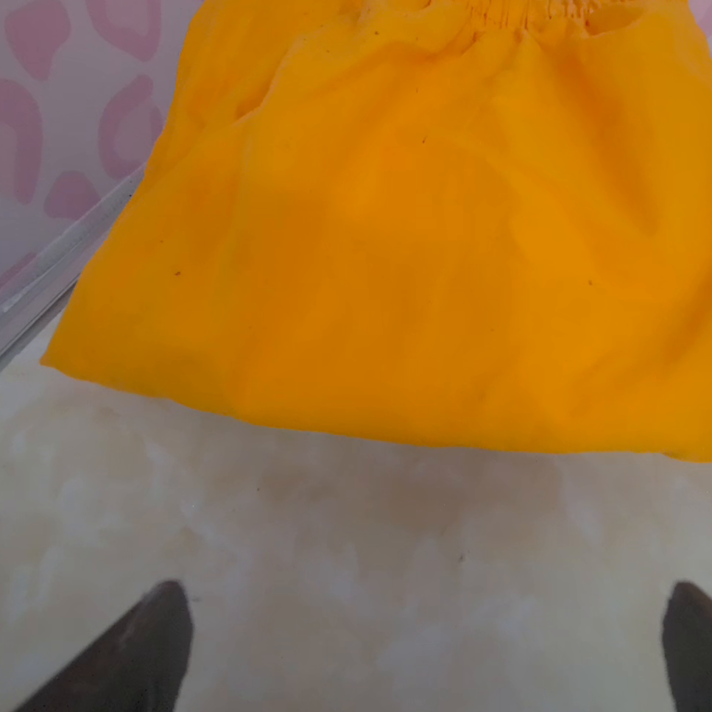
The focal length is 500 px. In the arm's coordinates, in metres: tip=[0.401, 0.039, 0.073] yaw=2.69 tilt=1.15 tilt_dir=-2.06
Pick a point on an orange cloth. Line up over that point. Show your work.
Orange cloth: pixel (466, 226)
Where the gripper would land: (401, 667)
Error right in the picture ≈ 0.017 m
Error up in the picture ≈ 0.113 m
Picture right, in the arm's axes = (cos(yaw), sin(yaw)) = (cos(2.69), sin(2.69)) = (-0.900, 0.436)
Picture up, in the arm's axes = (-sin(yaw), cos(yaw)) = (-0.436, -0.900)
Move = error right × picture right + error up × picture up = 0.017 × (-0.900, 0.436) + 0.113 × (-0.436, -0.900) = (-0.065, -0.094) m
New position = tip + move = (0.401, 0.039) + (-0.065, -0.094) = (0.336, -0.055) m
Length of the move = √((-0.065)² + (-0.094)²) = 0.114 m
Lined up to begin with (within 0.02 m)? 0.114 ≥ 0.02, so no
